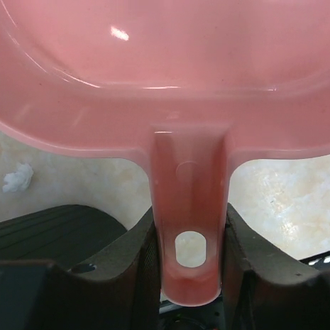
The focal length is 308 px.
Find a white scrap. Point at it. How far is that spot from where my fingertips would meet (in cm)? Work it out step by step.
Where the fingertips would meet: at (192, 210), depth ~ 14.9 cm
White scrap: at (18, 178), depth ~ 37.9 cm
Forward = object depth - fingertip depth = 37.9 - 14.9 = 23.0 cm
Right of the fingertips ~ -21.7 cm
Down from the fingertips ~ -0.9 cm
Distance = sqrt(forward**2 + right**2 + down**2) = sqrt(23.0**2 + (-21.7)**2 + (-0.9)**2) = 31.6 cm
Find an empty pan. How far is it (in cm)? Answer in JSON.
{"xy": [192, 64], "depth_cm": 11.0}
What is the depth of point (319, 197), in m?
0.34
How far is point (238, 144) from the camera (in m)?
0.10
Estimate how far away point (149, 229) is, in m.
0.11
